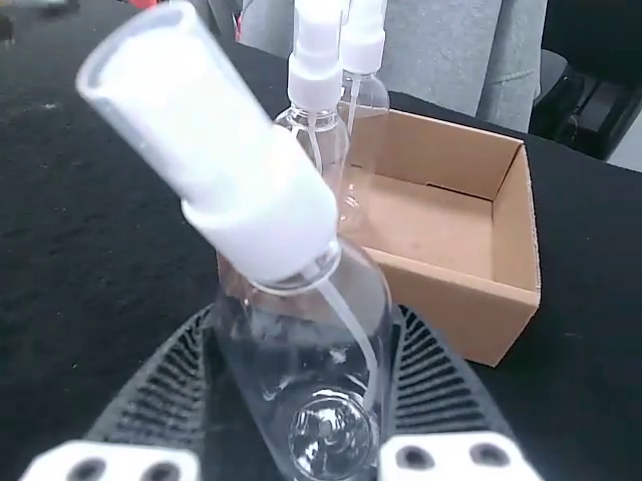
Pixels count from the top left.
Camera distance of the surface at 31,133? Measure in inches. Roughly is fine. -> 13
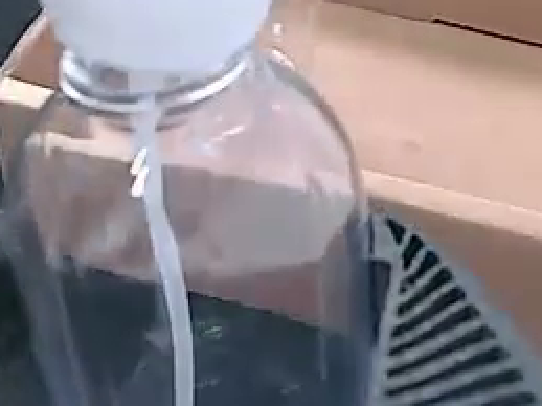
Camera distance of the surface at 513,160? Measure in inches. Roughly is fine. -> 12
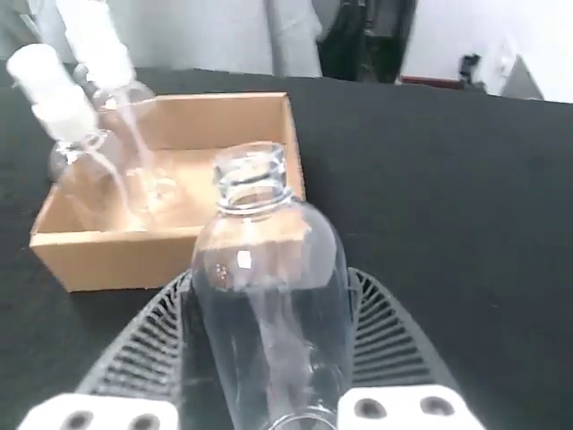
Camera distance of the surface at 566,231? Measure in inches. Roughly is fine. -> 11
